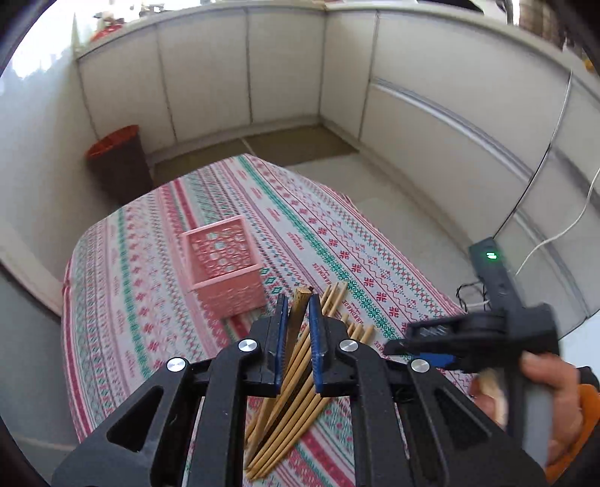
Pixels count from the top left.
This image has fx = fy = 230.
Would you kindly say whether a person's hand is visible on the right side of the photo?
Yes, it is.
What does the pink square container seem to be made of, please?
It seems to be made of plastic.
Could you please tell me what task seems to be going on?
Picking up thin sticks
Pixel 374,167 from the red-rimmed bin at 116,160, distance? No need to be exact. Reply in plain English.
~1127mm
